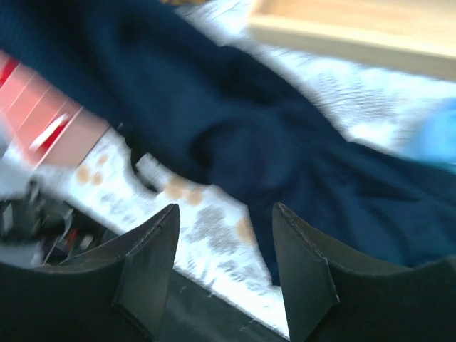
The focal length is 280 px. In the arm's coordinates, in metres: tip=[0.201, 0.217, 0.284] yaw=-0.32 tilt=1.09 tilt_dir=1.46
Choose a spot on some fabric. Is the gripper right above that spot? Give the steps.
Fabric: at (431, 146)
Spot straight below the gripper: (298, 219)
Gap right in the image ≈ 0.140 m
Gap up in the image ≈ 0.064 m
Image right, in the arm's axes = (cos(yaw), sin(yaw)) = (cos(-0.32), sin(-0.32)) = (0.949, -0.315)
Image up, in the arm's axes = (-sin(yaw), cos(yaw)) = (0.315, 0.949)
Move = gap right * image right + gap up * image up = 0.140 * (0.949, -0.315) + 0.064 * (0.315, 0.949) = (0.153, 0.017) m
Target = tip + move = (0.201, 0.217) + (0.153, 0.017) = (0.354, 0.234) m
Length of the move = sqrt(0.153^2 + 0.017^2) = 0.154 m
Lined up (within 0.02 m)? 0.154 >= 0.02, so no
